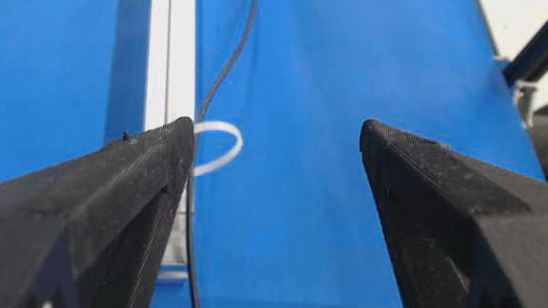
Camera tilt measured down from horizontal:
54°
